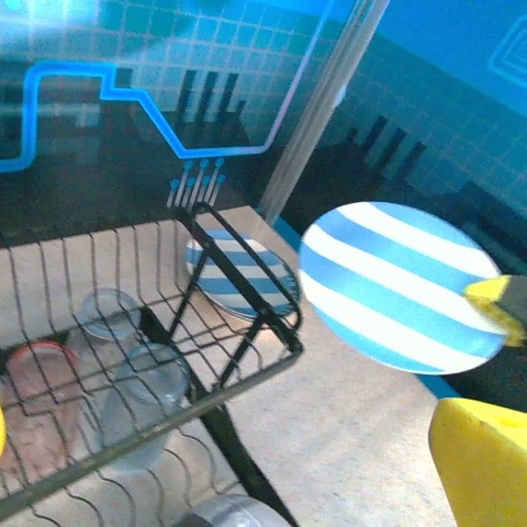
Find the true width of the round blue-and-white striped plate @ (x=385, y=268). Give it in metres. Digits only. 0.201
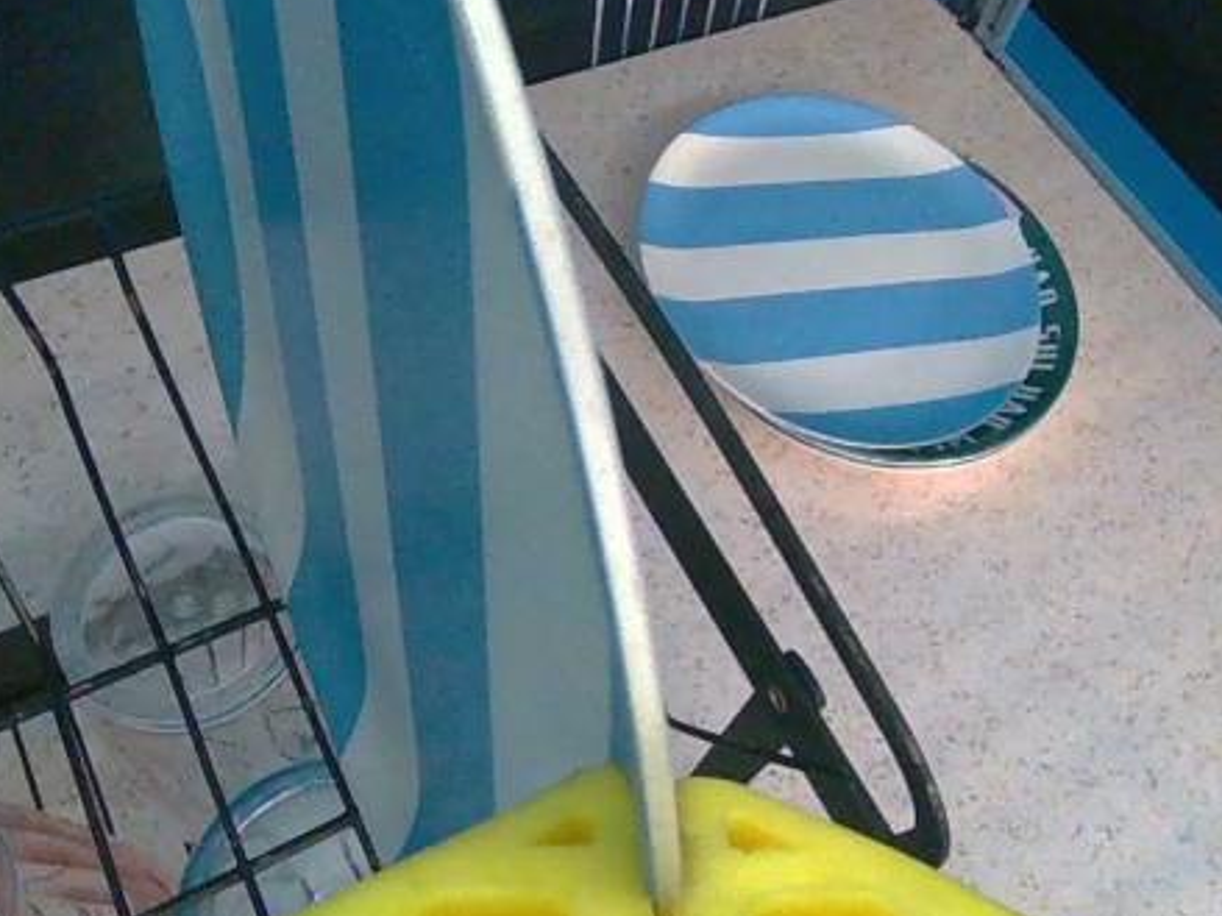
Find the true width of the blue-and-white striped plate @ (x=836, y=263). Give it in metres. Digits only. 0.200
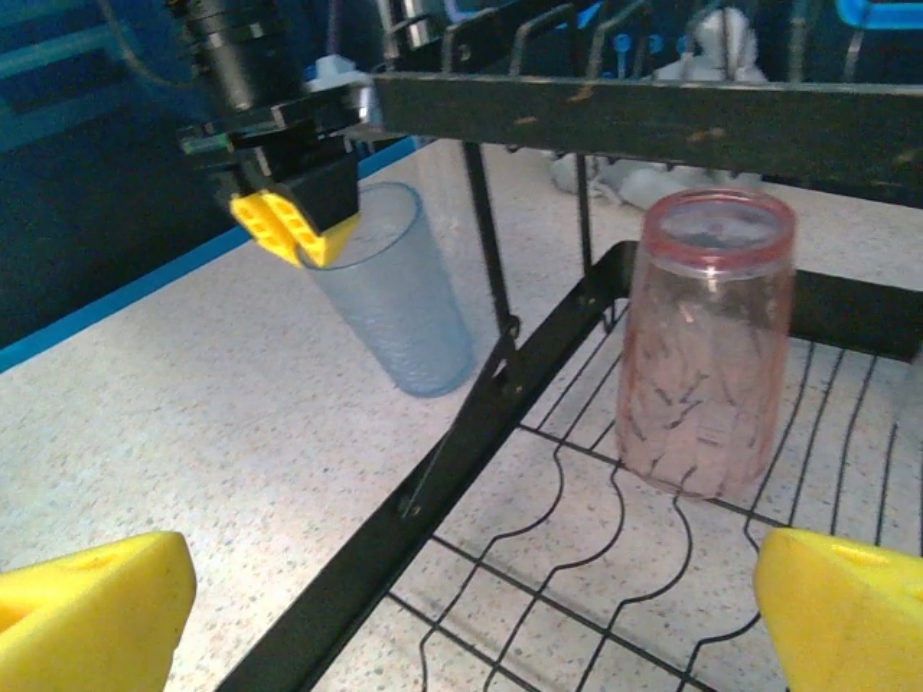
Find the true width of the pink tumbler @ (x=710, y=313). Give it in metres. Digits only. 0.070
